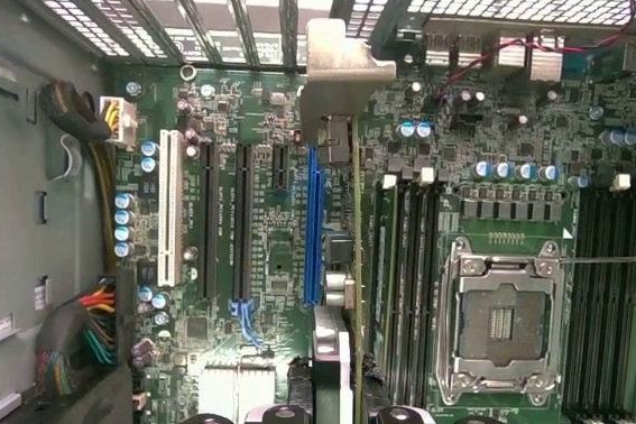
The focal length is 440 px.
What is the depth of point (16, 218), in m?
0.18
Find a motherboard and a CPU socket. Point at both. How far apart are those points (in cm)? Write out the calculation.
Motherboard: pixel (494, 176), depth ~ 26.1 cm
CPU socket: pixel (500, 310), depth ~ 26.7 cm
Difference in the image plane ~ 8.0 cm
Depth difference = 26.7 - 26.1 = 0.6 cm
Straight-line distance = sqrt(difference in the image plane**2 + depth difference**2) = sqrt(8.0**2 + 0.6**2) = 8.0 cm
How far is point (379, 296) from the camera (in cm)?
26.4
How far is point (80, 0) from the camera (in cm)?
17.2
